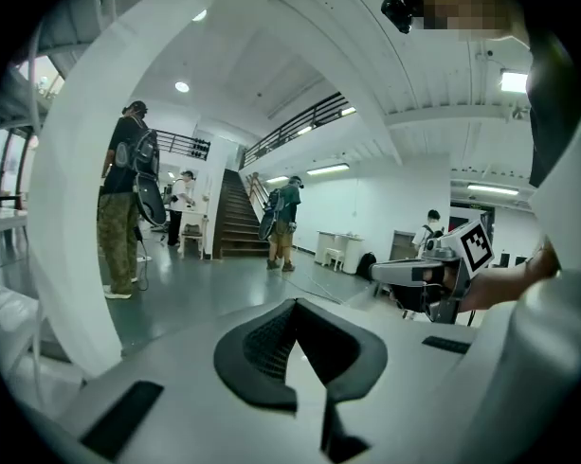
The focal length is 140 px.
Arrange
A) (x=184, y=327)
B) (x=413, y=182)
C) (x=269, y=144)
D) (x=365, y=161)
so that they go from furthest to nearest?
1. (x=269, y=144)
2. (x=365, y=161)
3. (x=413, y=182)
4. (x=184, y=327)

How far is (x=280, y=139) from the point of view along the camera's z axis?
3.689 m

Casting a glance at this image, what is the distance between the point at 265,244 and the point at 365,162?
10.236 feet

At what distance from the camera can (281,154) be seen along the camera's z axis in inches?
134.65

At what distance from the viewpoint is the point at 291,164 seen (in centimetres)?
373.7

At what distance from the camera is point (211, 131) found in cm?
436.0

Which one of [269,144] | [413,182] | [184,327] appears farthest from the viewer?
[269,144]

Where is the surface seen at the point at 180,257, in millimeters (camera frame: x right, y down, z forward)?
(-1791, 416, 1978)

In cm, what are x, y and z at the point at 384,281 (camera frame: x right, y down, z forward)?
(13.3, 7.1, 17.6)

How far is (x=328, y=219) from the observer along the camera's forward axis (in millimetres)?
3651

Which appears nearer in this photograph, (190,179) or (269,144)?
(190,179)

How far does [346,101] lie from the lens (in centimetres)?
205.5

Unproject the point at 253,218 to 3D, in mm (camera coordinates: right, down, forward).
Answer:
(-1030, -384, 3887)

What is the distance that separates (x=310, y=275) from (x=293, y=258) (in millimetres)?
914

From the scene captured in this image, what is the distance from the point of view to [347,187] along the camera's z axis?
331.5cm

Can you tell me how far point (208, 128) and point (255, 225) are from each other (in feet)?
14.521

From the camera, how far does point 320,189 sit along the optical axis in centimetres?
389.0

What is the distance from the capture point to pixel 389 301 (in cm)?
219.1

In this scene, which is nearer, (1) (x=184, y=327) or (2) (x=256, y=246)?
(1) (x=184, y=327)

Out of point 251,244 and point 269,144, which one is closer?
point 251,244

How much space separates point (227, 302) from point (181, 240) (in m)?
1.645

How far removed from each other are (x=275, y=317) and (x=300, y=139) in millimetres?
3471

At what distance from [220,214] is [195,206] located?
63.6 cm
